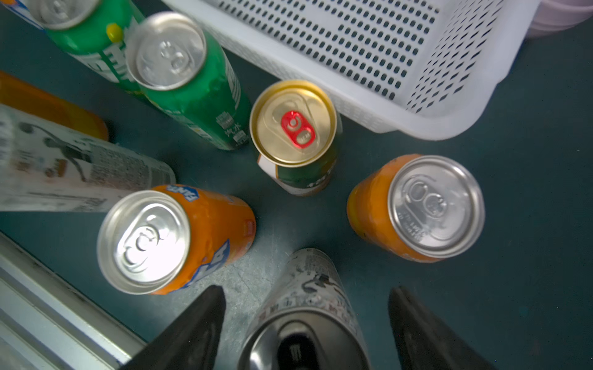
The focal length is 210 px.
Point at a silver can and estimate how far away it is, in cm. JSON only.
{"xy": [299, 302], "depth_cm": 8.3}
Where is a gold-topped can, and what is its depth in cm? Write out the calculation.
Position in the image: (295, 122)
Opposite edges: (249, 128), (339, 145)
Size in pixels = sqrt((339 - 249)**2 + (145 - 128)**2) = 92 px
True size ~ 5.6 cm
Depth = focal length * true size / size in pixels = 210 * 5.6 / 92 = 12.8 cm
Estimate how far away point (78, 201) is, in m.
0.147
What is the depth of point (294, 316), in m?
0.078
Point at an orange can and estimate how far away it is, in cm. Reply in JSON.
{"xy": [414, 208], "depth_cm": 11.7}
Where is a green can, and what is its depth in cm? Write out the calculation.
Position in the image: (180, 67)
Opposite edges: (167, 114), (222, 49)
Size in pixels = sqrt((222 - 167)**2 + (114 - 49)**2) = 85 px
True size ~ 6.0 cm
Depth = focal length * true size / size in pixels = 210 * 6.0 / 85 = 14.8 cm
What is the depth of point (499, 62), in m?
0.139
